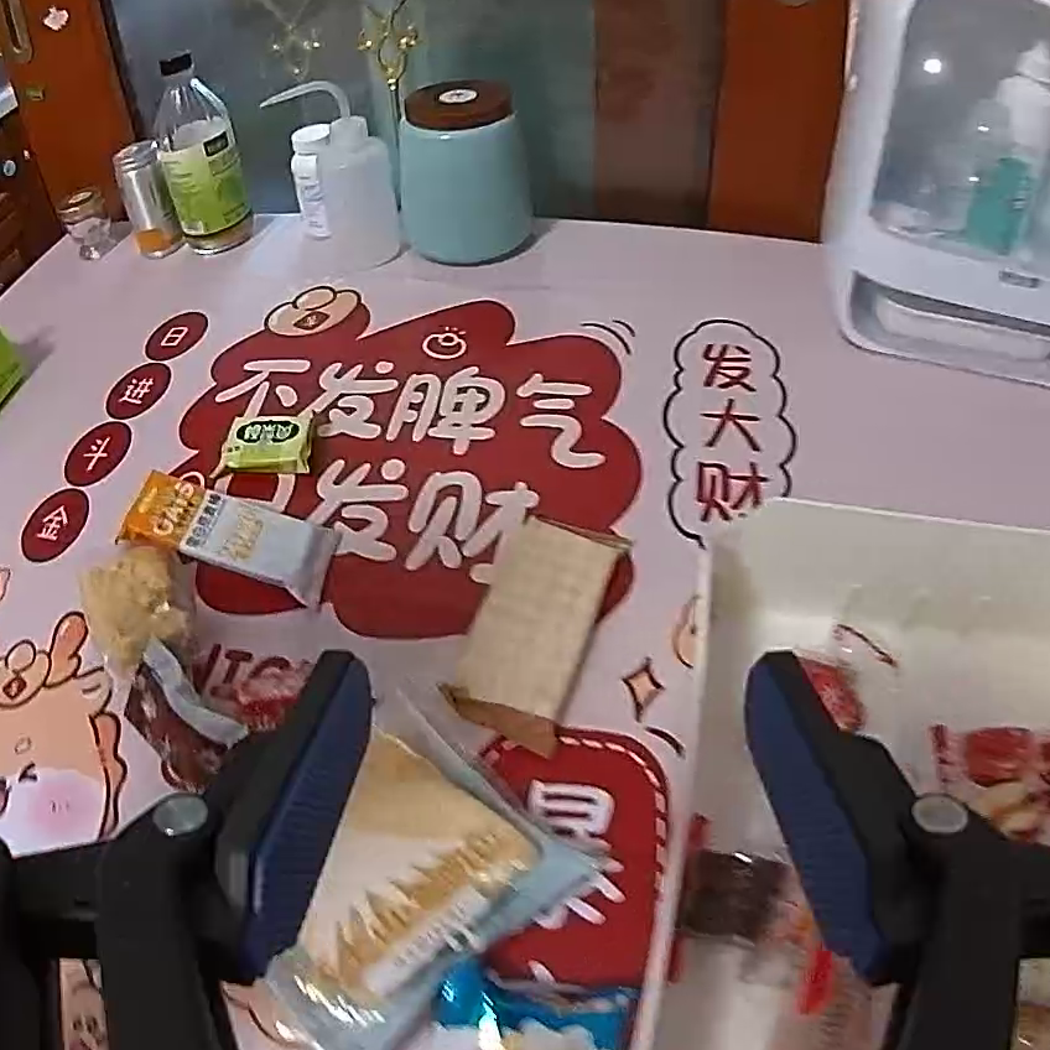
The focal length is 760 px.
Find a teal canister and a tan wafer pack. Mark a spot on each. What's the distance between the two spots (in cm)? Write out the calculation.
Teal canister: pixel (464, 173), depth ~ 53.9 cm
Tan wafer pack: pixel (536, 619), depth ~ 36.8 cm
Offset in the image plane ~ 30.2 cm
Depth offset = 53.9 - 36.8 = 17.1 cm
Distance = sqrt(offset in the image plane**2 + depth offset**2) = sqrt(30.2**2 + 17.1**2) = 34.7 cm
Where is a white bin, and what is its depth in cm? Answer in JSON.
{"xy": [929, 530], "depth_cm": 31.4}
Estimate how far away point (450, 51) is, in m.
0.584
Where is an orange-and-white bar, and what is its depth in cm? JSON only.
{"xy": [233, 542], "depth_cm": 37.8}
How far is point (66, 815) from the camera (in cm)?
29.8
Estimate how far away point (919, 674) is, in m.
0.347
